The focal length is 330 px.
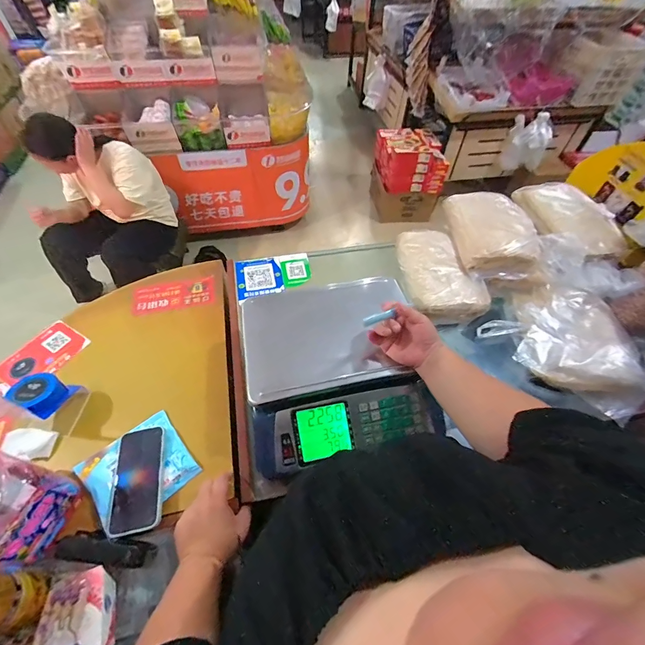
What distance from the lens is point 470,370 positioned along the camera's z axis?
50.3 centimetres

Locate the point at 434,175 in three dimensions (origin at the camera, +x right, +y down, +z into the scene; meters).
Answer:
(0.748, -0.987, 2.202)

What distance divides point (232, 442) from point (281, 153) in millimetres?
1780

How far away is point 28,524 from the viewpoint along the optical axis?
463 mm

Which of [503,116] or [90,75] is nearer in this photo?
[90,75]

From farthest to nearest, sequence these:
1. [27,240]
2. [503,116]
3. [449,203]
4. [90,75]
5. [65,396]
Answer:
[503,116] > [27,240] > [90,75] > [449,203] > [65,396]

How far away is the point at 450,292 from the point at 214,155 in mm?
1651

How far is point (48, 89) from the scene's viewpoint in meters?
1.659

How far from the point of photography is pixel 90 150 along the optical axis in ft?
4.452

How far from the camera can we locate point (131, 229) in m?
1.798

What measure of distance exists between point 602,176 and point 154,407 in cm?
147.9

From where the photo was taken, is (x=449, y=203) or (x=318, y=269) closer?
(x=449, y=203)

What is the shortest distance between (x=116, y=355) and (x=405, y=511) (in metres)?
0.662

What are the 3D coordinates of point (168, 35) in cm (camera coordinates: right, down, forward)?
(-73.3, -136.8, 156.8)

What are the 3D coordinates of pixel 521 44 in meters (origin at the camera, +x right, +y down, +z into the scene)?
(1.242, -1.737, 2.049)

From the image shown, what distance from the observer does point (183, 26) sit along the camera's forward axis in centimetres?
171.5

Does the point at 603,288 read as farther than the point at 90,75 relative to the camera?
No

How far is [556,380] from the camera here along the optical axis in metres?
0.712

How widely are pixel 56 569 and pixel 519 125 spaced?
10.027 ft

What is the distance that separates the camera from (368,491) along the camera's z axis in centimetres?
55.9

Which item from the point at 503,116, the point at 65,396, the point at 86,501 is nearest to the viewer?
the point at 86,501

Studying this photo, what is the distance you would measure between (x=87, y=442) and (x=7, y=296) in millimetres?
1727

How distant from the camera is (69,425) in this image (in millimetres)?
633
